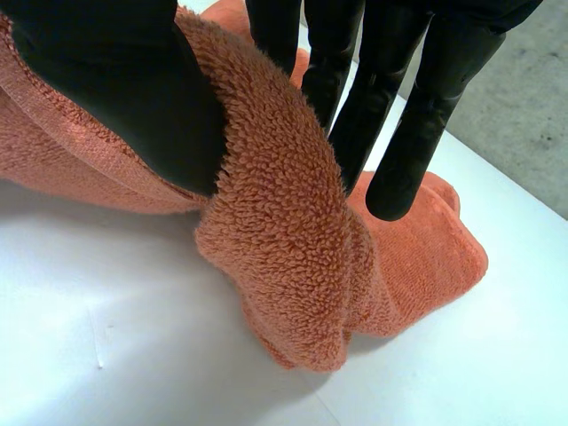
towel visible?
yes
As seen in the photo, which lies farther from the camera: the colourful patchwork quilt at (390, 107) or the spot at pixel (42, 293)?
not in the image
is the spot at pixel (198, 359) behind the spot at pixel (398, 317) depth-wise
no
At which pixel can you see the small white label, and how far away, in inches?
no small white label in this image
